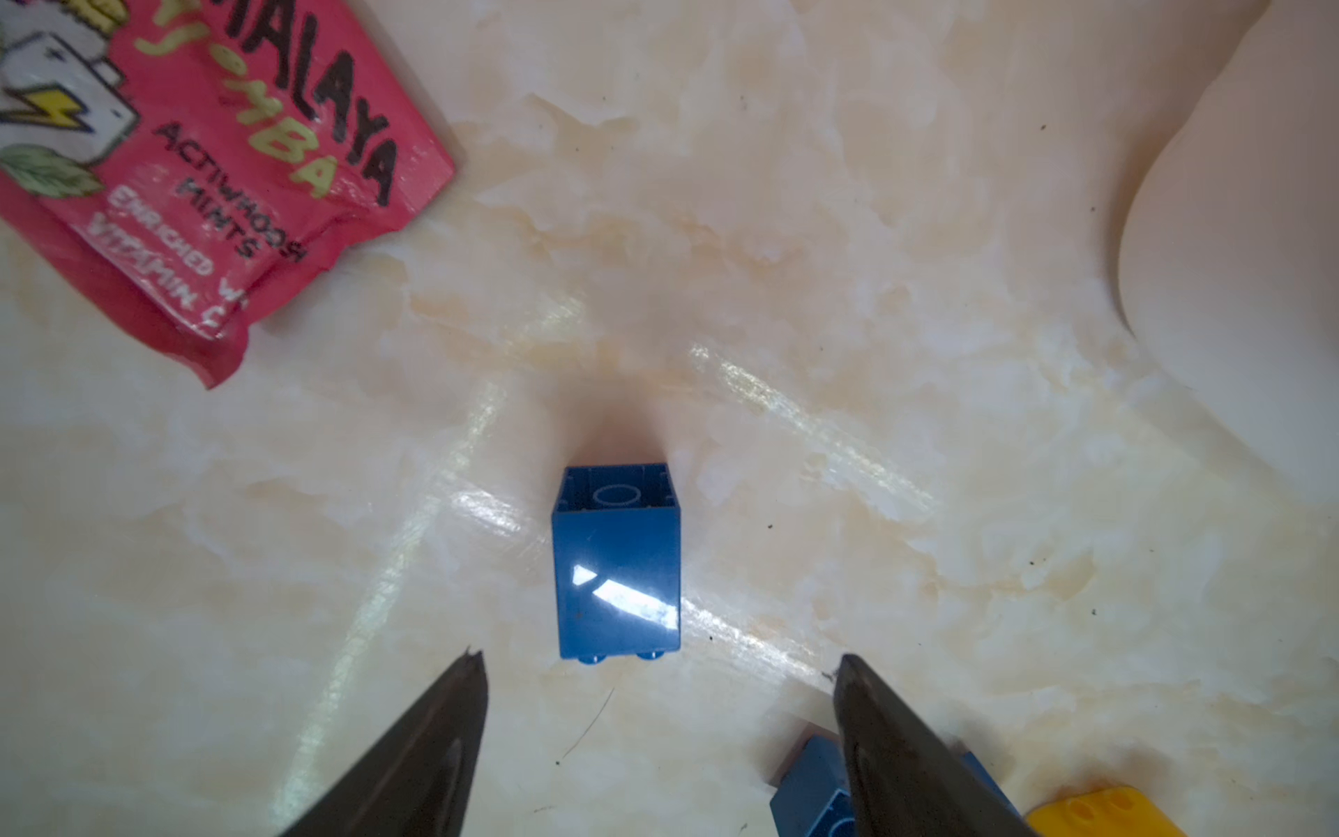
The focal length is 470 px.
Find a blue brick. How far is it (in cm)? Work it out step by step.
Location: (616, 513)
Edge pixels: (554, 566), (680, 561)
Size in the image = √((680 − 554)² + (566 − 561)²) = 126 px
Physical size ≈ 3.1 cm
Distance = focal length × physical size / size in the image = 470 × 3.1 / 126 = 11.6 cm
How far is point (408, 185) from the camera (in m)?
0.117
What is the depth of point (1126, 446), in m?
0.158
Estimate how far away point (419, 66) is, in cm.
11.7
